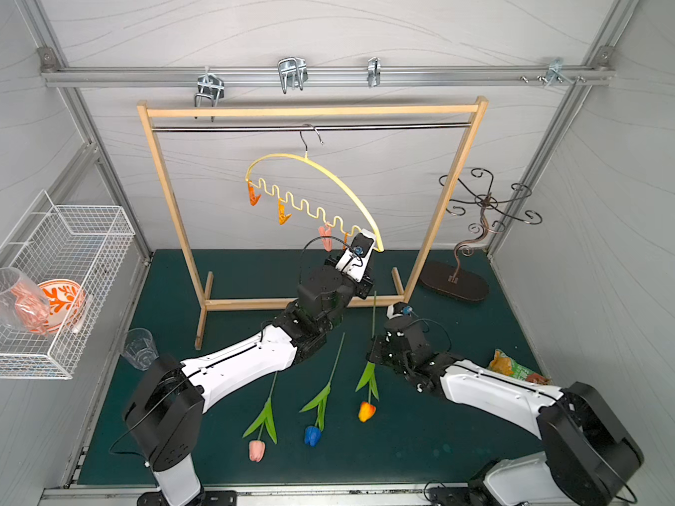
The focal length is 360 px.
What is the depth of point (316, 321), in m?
0.60
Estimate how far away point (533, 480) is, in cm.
54.7
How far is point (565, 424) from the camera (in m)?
0.45
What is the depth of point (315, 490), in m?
0.79
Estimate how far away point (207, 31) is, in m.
0.78
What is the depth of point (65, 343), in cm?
59.7
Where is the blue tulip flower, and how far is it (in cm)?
(313, 433), 82.6 cm
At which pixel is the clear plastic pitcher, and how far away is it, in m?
(5, 292), 0.491 m
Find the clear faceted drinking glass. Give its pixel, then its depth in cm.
(141, 351), 98.4 cm
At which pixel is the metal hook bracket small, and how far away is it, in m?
(373, 74), 0.805 m
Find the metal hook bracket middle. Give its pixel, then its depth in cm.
(292, 70), 78.3 cm
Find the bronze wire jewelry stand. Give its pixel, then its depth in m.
(495, 210), 0.899 m
